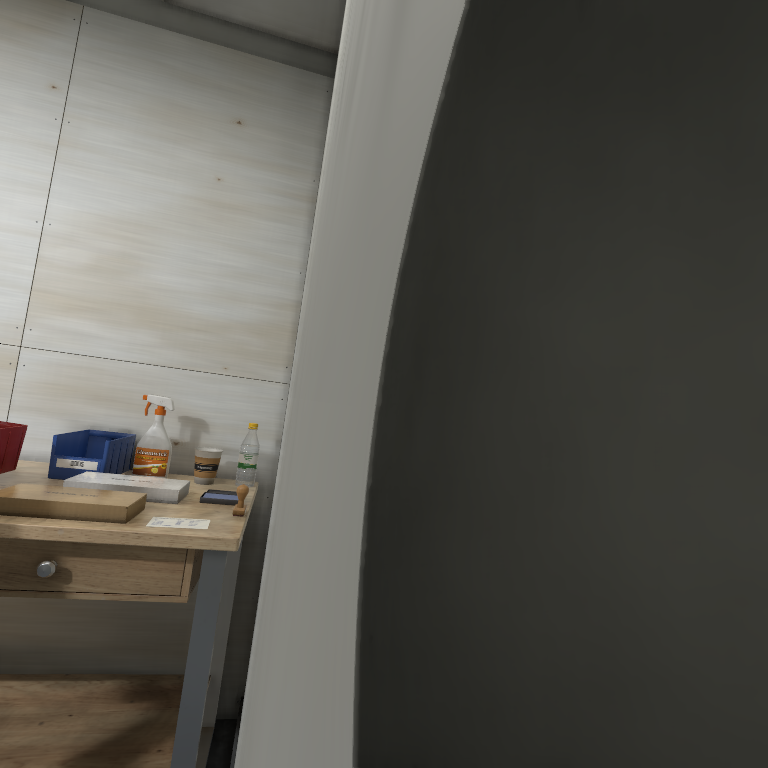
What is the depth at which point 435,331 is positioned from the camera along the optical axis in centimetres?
33.7

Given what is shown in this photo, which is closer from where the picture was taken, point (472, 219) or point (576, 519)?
point (576, 519)

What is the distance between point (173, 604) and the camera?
1.54 meters

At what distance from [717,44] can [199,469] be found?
5.005 feet

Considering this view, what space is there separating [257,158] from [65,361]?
1.00 metres

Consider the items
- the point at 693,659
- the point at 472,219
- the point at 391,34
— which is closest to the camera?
the point at 391,34

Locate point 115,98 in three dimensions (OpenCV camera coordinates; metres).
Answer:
(-0.952, -1.013, 1.547)

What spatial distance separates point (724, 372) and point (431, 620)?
0.726ft

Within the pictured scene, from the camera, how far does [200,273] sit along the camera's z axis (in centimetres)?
159.1

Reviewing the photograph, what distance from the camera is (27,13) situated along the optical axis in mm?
1495

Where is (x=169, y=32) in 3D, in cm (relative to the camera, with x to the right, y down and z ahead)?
(-78.3, -128.4, 159.3)

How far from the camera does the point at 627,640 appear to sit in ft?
0.41

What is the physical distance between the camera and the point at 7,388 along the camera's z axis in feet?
4.75

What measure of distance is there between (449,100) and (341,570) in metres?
0.46

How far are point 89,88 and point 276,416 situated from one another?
1.32m

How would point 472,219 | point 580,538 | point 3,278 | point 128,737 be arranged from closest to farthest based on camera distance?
point 580,538 < point 472,219 < point 128,737 < point 3,278

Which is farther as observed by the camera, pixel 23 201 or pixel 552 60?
pixel 23 201

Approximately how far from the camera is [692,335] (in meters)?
0.12

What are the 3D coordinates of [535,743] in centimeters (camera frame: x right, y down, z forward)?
(5.4, 12.9, 15.7)

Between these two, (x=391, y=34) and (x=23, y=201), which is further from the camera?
(x=23, y=201)

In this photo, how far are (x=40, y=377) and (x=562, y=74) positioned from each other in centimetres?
177.7

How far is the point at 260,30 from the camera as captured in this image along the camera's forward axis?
167.4 centimetres

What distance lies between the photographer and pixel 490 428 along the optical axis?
0.23 m
